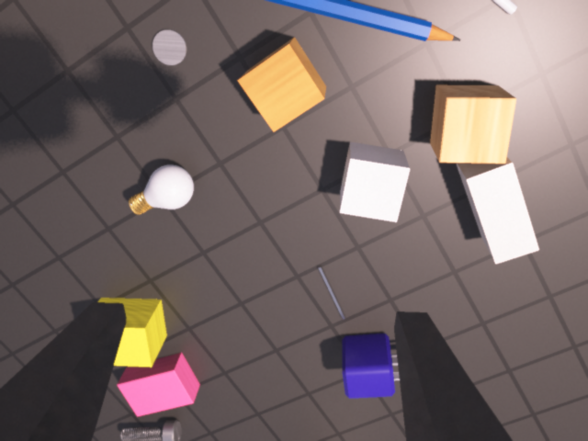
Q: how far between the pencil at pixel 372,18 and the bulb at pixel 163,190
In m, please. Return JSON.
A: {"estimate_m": 0.147}
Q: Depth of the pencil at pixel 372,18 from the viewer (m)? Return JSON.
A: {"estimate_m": 0.267}
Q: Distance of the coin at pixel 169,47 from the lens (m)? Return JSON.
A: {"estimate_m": 0.289}
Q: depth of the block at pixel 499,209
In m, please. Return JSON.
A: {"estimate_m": 0.280}
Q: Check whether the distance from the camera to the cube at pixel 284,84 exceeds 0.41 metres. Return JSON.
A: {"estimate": false}
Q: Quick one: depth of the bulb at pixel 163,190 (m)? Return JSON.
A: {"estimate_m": 0.300}
